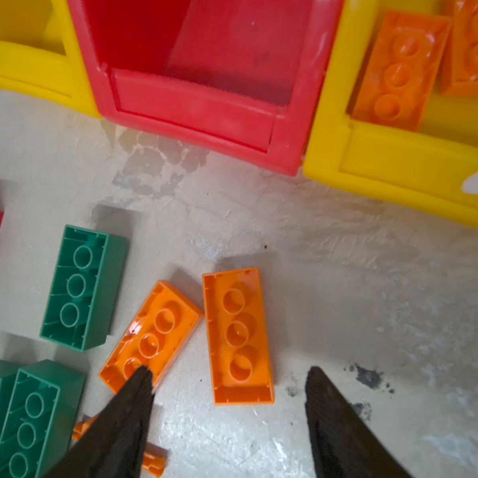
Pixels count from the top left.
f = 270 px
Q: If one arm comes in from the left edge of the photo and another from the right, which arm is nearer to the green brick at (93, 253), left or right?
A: left
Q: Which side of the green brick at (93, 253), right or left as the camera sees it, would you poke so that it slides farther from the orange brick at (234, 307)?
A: right
